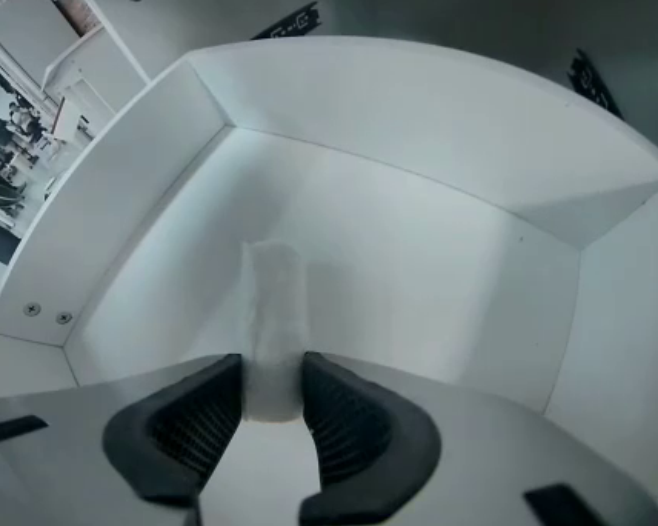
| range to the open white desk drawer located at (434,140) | 124 mm. |
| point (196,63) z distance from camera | 127 mm. |
